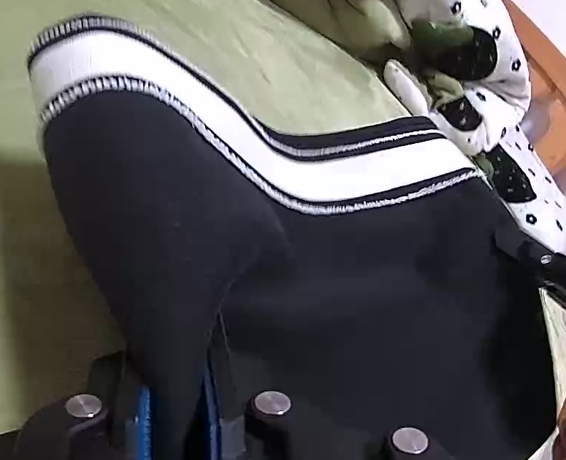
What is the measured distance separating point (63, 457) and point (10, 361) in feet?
0.36

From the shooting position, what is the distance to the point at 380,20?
701 millimetres

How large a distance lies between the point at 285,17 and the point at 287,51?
0.14 metres

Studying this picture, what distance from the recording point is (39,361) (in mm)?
153

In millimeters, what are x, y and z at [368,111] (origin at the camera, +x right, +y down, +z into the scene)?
(127, -164, 620)

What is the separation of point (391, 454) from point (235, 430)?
0.095 feet

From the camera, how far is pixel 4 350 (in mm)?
145

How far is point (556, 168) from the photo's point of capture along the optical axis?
1.18m

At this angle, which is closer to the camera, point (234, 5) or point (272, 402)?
point (272, 402)

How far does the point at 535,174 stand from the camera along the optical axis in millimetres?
1088

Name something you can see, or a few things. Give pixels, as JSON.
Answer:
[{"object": "black pants", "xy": [327, 280]}]

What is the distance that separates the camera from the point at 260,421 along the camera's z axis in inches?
3.07

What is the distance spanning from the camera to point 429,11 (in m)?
0.70

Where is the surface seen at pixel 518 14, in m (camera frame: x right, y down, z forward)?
(0.799, -0.647, 1.179)

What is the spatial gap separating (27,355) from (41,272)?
1.58 inches

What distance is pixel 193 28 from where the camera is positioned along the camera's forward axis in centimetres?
40.8

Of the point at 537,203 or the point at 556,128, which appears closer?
the point at 537,203

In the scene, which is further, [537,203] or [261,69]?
[537,203]
